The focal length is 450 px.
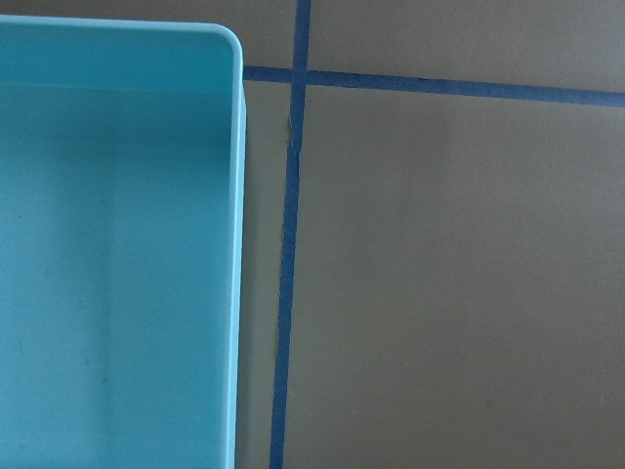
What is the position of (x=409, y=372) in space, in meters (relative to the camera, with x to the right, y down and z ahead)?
(0.072, 0.106, 0.341)

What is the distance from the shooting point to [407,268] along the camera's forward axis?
336mm

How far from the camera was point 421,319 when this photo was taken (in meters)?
0.339

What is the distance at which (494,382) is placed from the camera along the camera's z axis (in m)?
0.344

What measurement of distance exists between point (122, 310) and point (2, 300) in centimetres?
8.6

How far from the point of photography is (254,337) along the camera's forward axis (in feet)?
1.098

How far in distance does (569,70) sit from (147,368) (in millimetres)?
379

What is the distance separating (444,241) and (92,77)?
0.883 feet

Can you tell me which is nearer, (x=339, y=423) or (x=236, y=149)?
(x=236, y=149)

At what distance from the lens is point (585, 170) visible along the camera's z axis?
1.103 feet

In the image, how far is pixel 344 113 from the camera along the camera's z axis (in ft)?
1.071

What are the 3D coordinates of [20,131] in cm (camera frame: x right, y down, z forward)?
(-20.6, -7.1, 31.7)

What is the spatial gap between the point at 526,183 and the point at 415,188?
83 millimetres

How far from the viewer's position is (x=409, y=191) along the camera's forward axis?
1.090 ft

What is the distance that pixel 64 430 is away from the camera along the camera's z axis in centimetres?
33.2

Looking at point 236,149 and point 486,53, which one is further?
point 486,53

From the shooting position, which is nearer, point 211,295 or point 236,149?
point 236,149

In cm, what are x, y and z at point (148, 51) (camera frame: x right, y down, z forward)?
(-9.0, -9.9, 24.6)

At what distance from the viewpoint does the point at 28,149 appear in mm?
318

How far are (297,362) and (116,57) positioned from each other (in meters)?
0.235

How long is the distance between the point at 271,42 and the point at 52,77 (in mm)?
150
